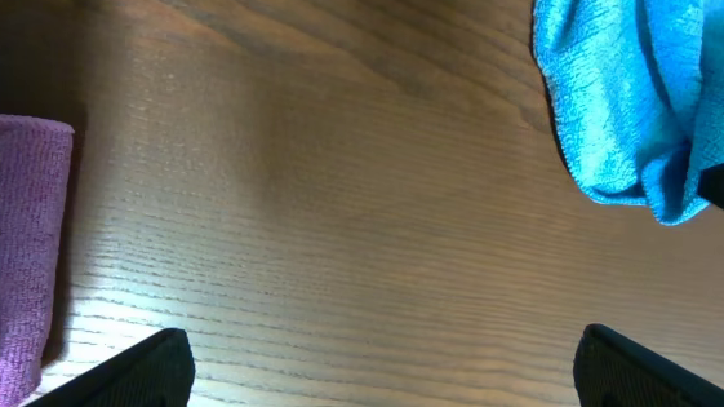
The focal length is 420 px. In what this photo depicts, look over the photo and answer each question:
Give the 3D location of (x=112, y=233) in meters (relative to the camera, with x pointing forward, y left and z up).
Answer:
(0.200, 0.117, -0.014)

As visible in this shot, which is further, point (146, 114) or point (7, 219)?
point (146, 114)

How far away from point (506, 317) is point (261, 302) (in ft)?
0.497

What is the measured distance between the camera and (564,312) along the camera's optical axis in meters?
0.275

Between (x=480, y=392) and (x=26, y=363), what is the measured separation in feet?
0.769

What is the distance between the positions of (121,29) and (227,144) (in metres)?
0.069

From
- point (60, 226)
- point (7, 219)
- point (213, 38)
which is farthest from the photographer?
point (213, 38)

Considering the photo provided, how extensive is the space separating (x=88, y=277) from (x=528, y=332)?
0.251m

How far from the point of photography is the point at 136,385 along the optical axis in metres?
0.079

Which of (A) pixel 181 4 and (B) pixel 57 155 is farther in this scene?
(A) pixel 181 4

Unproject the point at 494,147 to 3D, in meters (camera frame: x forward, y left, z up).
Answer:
(0.252, -0.081, 0.034)

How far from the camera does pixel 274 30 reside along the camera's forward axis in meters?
0.213

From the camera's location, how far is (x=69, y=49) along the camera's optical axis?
0.624ft

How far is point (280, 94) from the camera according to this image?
216 millimetres

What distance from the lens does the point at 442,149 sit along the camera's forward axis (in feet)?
0.796

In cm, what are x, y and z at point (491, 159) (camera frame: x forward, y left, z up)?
(25.2, -7.9, 2.7)

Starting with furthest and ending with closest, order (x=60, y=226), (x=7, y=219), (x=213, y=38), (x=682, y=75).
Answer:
1. (x=682, y=75)
2. (x=213, y=38)
3. (x=60, y=226)
4. (x=7, y=219)

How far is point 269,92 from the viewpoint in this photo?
21.5cm

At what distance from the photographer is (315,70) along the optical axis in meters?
0.220

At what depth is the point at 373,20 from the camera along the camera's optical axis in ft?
0.743

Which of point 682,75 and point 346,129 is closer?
point 346,129

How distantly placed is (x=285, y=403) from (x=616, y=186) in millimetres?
245

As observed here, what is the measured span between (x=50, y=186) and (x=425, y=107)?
18.2cm
